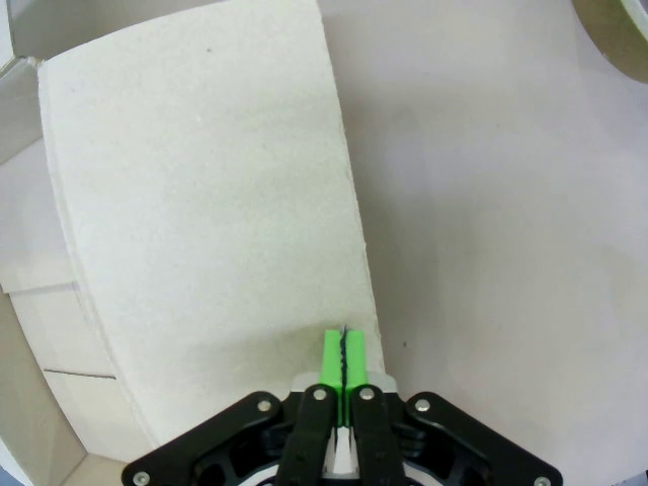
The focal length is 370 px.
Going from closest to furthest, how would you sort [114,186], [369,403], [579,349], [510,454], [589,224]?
[510,454] < [369,403] < [114,186] < [589,224] < [579,349]

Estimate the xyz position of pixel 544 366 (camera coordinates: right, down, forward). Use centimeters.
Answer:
(15.8, 8.2, 21.8)

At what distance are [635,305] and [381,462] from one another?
0.823 ft

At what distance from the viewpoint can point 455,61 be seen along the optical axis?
0.176m

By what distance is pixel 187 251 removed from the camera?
131 mm

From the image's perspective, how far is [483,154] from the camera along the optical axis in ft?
0.619

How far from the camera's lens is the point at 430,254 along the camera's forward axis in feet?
0.688

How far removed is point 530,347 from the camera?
216mm

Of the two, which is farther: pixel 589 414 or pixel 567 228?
pixel 589 414

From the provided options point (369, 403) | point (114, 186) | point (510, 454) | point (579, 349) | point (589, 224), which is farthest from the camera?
point (579, 349)

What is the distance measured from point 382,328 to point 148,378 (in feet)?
0.473

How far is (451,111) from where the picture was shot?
185mm

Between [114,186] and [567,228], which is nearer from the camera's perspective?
[114,186]

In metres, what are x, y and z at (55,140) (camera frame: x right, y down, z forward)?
(-0.114, -0.047, 0.118)

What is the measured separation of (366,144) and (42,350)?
1.219ft

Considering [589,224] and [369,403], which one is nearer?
[369,403]

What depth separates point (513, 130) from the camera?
18.2 centimetres

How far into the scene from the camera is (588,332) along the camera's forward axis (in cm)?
20.6

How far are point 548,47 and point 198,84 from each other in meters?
0.196

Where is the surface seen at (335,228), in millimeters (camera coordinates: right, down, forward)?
(4, -9, 135)

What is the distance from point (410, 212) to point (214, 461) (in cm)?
16.6

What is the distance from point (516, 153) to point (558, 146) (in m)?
0.030

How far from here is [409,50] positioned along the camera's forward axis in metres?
0.178
